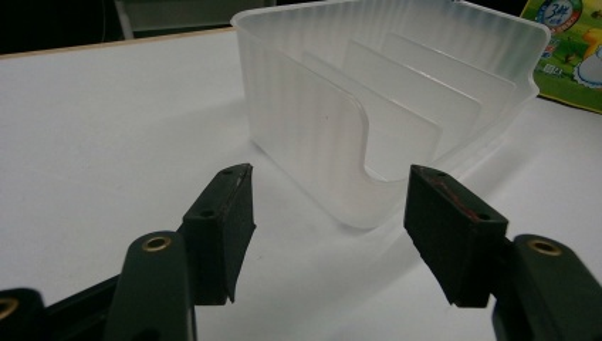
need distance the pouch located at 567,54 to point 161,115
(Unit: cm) 43.6
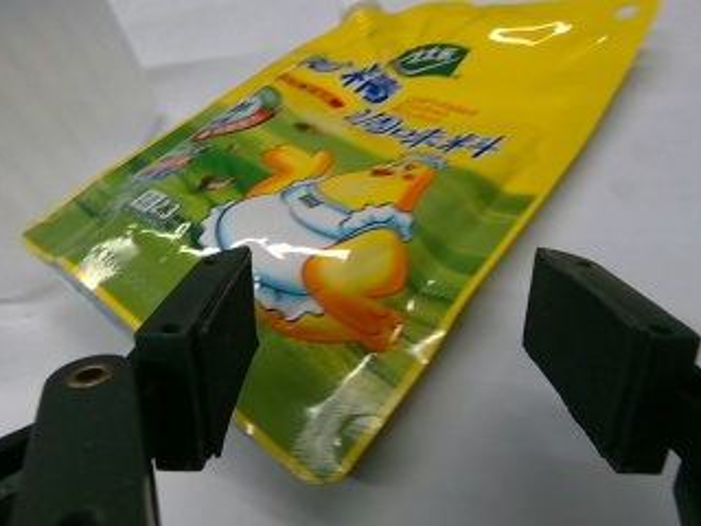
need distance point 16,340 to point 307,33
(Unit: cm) 20.8
